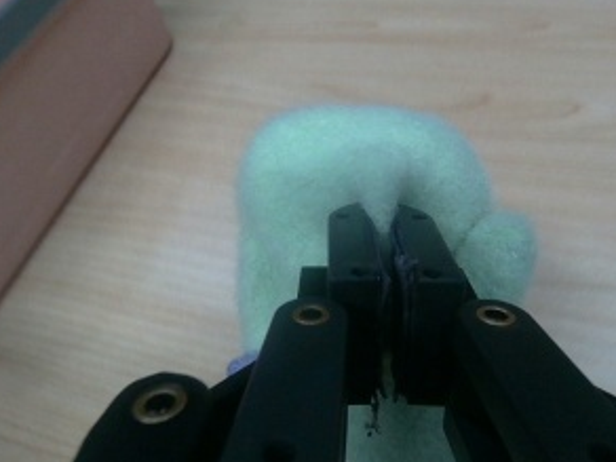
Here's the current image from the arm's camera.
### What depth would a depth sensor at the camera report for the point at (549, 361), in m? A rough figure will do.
0.06 metres

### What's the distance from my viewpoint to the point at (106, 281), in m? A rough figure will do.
0.22 metres

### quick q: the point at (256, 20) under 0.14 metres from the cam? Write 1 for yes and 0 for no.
0

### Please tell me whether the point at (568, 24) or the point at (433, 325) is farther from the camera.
the point at (568, 24)

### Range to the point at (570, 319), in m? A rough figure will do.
0.17 metres

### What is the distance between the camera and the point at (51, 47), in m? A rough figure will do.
0.23 metres

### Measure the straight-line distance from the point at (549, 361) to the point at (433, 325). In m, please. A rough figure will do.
0.02 metres

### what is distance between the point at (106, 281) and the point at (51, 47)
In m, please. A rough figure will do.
0.12 metres

